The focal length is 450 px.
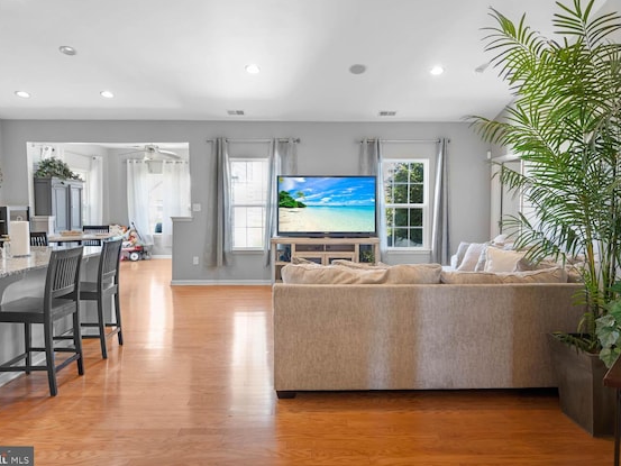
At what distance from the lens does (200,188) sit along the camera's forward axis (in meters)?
6.69

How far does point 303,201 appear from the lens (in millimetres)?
6469

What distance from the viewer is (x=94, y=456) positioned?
2084 mm

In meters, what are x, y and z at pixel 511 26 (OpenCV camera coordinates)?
(1.00, -1.03, 2.23)

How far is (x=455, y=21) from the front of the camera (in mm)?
4312

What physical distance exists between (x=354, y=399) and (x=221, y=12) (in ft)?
11.5

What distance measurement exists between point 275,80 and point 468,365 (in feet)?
13.3

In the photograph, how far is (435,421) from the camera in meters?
2.42

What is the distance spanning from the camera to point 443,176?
6625 millimetres

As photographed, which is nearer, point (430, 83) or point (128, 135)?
point (430, 83)

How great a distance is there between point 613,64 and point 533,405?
73.5 inches

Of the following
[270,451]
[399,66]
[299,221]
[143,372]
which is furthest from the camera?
[299,221]

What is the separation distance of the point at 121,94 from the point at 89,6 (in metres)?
1.83

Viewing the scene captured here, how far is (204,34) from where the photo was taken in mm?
4495

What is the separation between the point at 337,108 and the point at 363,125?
61 cm

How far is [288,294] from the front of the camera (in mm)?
2655

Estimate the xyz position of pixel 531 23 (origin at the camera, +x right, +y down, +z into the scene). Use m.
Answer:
(2.13, -2.02, 4.32)

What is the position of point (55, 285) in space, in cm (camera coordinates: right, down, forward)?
(-156, 32, 278)

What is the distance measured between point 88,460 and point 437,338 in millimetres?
1914

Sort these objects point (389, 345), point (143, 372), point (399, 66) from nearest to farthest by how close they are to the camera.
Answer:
point (389, 345)
point (143, 372)
point (399, 66)

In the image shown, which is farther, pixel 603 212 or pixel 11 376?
pixel 11 376

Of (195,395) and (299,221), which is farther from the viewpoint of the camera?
(299,221)

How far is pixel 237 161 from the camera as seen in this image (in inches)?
268
